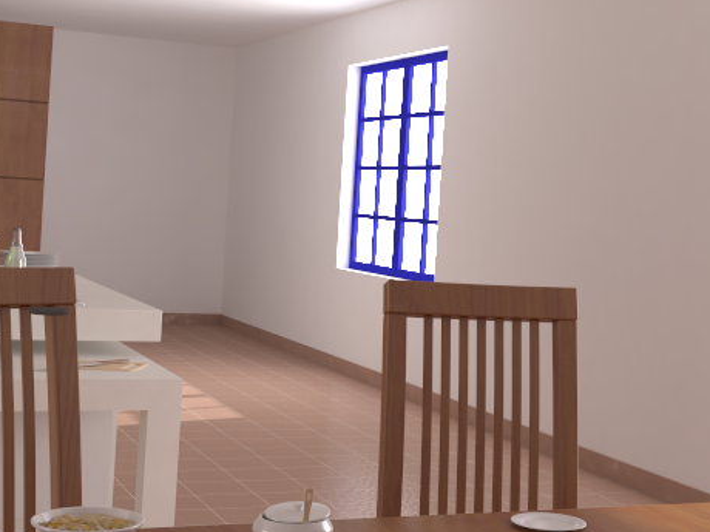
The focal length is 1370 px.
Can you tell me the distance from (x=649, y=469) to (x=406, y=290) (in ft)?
12.7

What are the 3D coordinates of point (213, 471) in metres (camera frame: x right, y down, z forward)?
(-0.60, 0.87, 5.95)

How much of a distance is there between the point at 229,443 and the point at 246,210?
5453mm

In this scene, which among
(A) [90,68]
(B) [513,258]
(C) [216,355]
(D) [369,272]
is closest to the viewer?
(B) [513,258]

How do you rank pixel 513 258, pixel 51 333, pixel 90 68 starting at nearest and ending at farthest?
1. pixel 51 333
2. pixel 513 258
3. pixel 90 68

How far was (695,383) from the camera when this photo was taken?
5.56 m

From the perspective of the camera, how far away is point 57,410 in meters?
2.06

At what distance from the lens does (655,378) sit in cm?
584

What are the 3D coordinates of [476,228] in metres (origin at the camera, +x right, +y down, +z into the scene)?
(0.67, -0.21, 7.58)

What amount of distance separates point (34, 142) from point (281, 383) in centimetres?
242

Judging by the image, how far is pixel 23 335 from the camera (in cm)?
206

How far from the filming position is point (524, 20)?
713cm

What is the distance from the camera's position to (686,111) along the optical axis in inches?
224

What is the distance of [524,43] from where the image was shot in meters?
7.12

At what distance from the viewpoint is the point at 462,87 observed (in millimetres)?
7826

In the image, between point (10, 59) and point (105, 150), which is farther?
point (105, 150)

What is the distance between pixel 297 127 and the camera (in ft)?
35.0

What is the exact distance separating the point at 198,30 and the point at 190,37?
0.62 m

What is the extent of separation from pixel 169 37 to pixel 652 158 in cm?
684

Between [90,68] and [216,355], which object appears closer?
[216,355]

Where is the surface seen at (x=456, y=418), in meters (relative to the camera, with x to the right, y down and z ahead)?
(0.57, 0.86, 7.71)

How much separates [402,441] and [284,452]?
169 inches
